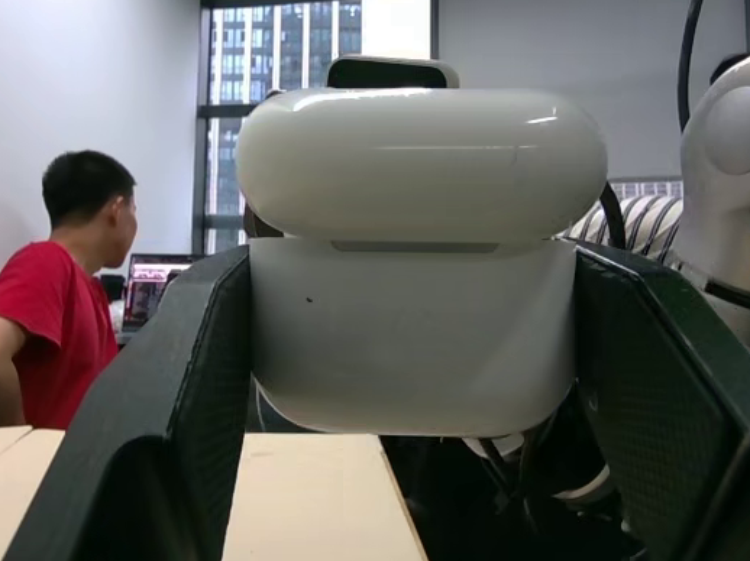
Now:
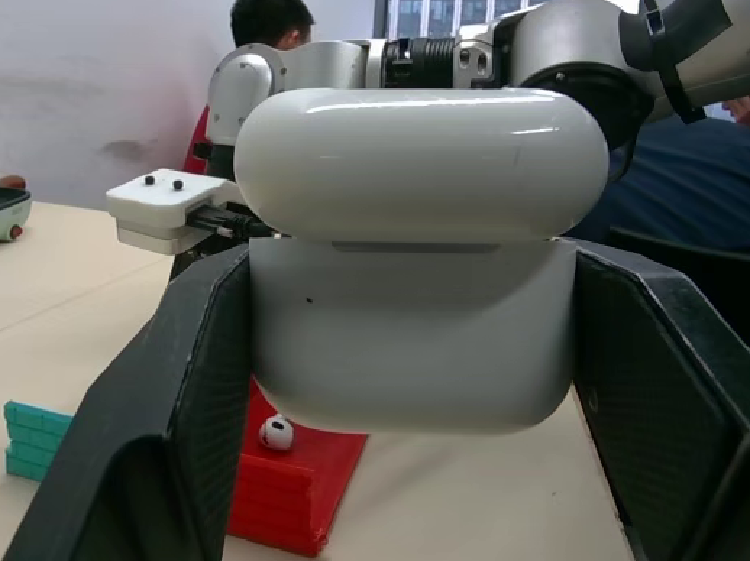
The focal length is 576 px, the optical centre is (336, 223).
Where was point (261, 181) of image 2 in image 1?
moved
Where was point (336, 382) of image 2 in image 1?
moved
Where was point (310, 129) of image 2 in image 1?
moved
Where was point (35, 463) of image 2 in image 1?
out of view
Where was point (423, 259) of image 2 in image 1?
moved
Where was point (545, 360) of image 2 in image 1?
on the gripper
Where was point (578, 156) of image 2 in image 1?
on the gripper
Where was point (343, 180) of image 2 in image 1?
moved
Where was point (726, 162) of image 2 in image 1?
hidden
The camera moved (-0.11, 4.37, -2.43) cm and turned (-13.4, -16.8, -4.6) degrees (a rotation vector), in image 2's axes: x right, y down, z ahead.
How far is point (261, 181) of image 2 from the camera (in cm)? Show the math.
In image 1: it moved, so can't triangulate
Depth ≈ 8.1 cm
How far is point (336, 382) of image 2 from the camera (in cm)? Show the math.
In image 1: it moved, so can't triangulate
Depth ≈ 8.6 cm
